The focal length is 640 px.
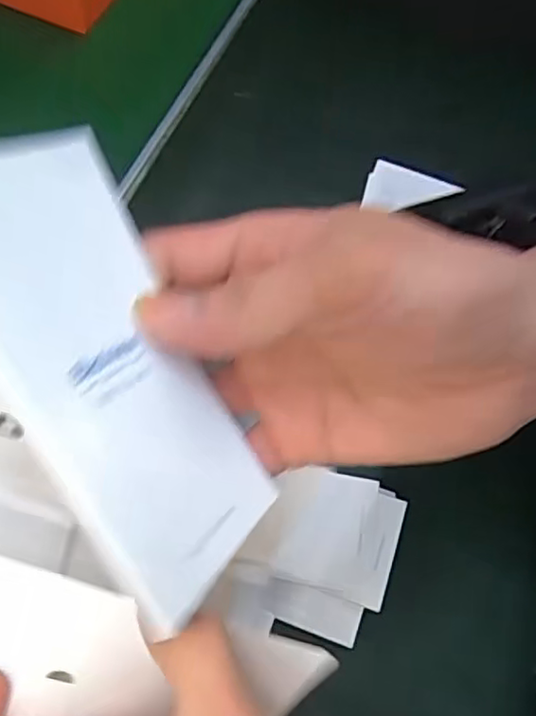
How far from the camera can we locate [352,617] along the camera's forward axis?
0.35 meters

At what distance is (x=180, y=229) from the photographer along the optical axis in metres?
0.20

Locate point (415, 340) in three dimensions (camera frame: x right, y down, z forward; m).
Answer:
(0.038, -0.002, 0.177)

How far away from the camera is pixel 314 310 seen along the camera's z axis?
0.18m

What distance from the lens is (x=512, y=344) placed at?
0.616 feet

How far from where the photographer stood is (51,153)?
170mm

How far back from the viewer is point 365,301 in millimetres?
175

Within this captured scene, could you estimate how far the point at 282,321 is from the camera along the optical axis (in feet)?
0.59

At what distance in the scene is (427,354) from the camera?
18.0 cm

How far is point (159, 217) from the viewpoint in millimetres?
499
